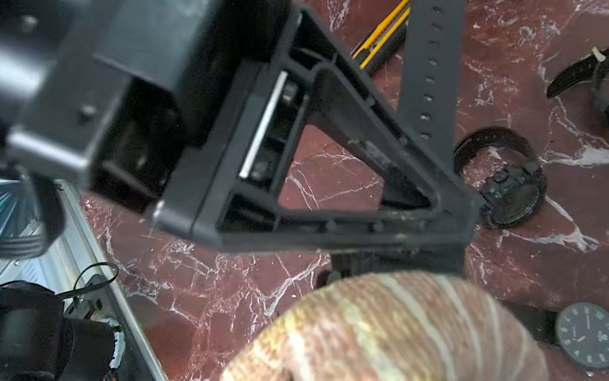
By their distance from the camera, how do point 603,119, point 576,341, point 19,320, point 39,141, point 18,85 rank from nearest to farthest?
1. point 39,141
2. point 18,85
3. point 576,341
4. point 603,119
5. point 19,320

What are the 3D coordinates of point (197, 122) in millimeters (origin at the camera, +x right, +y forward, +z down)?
(-24, 84, -14)

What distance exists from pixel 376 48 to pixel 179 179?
0.365 m

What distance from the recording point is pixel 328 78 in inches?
4.15

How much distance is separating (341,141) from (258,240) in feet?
0.179

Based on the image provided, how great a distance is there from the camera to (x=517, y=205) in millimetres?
284

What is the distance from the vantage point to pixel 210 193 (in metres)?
0.089

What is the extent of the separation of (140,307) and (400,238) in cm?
44.2

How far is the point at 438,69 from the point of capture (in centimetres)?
13.1

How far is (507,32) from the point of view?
14.15 inches

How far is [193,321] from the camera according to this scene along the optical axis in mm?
424

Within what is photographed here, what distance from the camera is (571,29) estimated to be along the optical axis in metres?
0.330

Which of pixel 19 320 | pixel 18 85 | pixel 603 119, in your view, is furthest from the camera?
pixel 19 320

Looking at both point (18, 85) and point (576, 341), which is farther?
point (576, 341)

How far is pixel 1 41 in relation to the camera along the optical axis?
8.9cm

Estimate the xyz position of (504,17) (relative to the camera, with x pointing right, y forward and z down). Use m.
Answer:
(0.201, 0.366, -0.163)

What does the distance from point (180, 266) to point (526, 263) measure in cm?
36.4

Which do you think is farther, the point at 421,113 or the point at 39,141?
the point at 421,113

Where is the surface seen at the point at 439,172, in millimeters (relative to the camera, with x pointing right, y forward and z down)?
(41, 114, -5)

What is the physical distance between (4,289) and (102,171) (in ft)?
1.223

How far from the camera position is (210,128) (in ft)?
0.306

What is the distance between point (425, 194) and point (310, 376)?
0.064 meters

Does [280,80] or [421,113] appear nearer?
[280,80]
